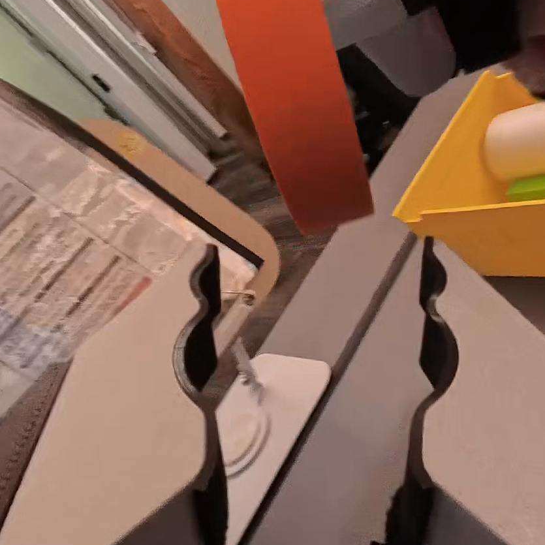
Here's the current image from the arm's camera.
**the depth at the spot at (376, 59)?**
Depth: 20.1 cm.

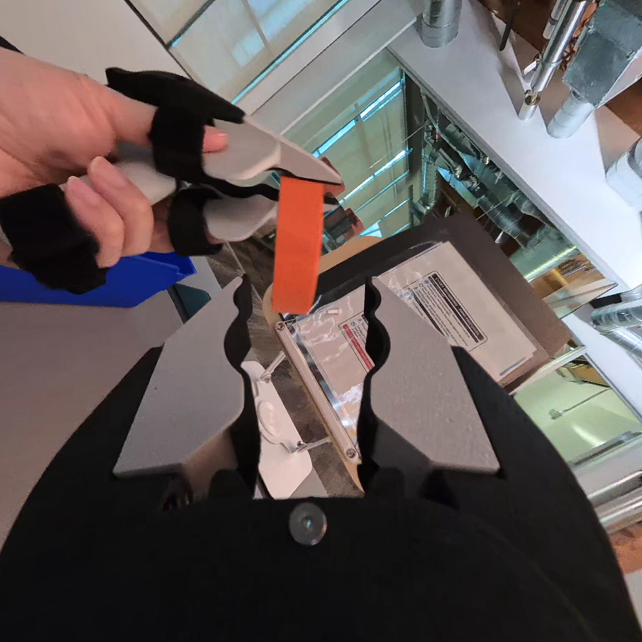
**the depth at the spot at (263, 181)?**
Depth: 57.8 cm.

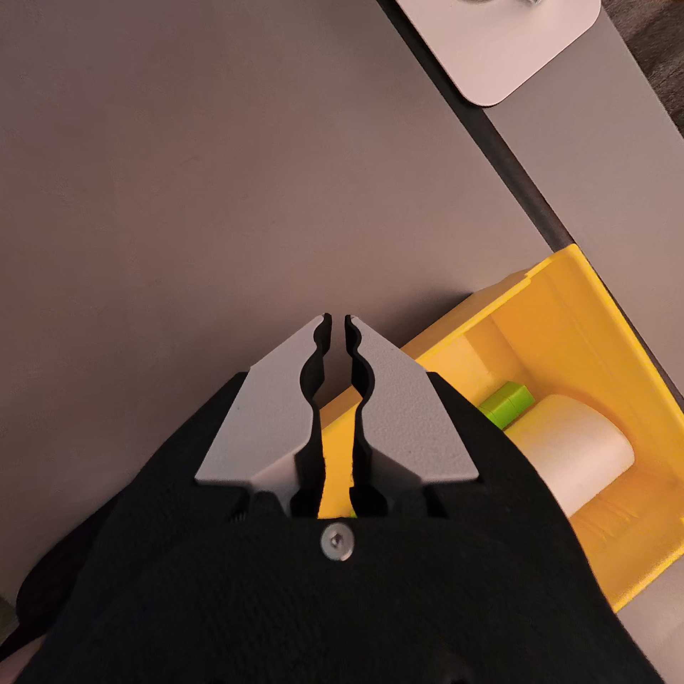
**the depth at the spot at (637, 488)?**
Depth: 22.8 cm.

